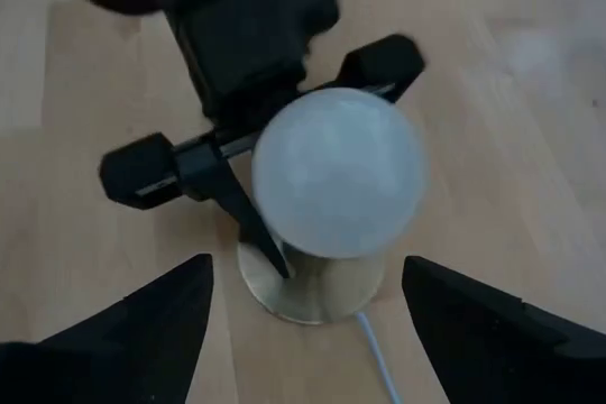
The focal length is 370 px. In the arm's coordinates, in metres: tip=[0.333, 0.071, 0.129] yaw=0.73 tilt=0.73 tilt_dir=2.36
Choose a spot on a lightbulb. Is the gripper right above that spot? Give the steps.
Lightbulb: at (338, 161)
Where the gripper would land: (299, 309)
Offset right in the picture ≈ 0.012 m
Offset up in the picture ≈ 0.036 m
Picture right, in the arm's axes = (cos(yaw), sin(yaw)) = (cos(0.73), sin(0.73)) = (0.745, 0.667)
Picture up, in the arm's axes = (-sin(yaw), cos(yaw)) = (-0.667, 0.745)
Move = offset right × picture right + offset up × picture up = 0.012 × (0.745, 0.667) + 0.036 × (-0.667, 0.745) = (-0.015, 0.035) m
Target = tip + move = (0.333, 0.071) + (-0.015, 0.035) = (0.318, 0.106) m
Length of the move = √((-0.015)² + 0.035²) = 0.038 m
Lined up (within 0.02 m)? 0.038 ≥ 0.02, so no
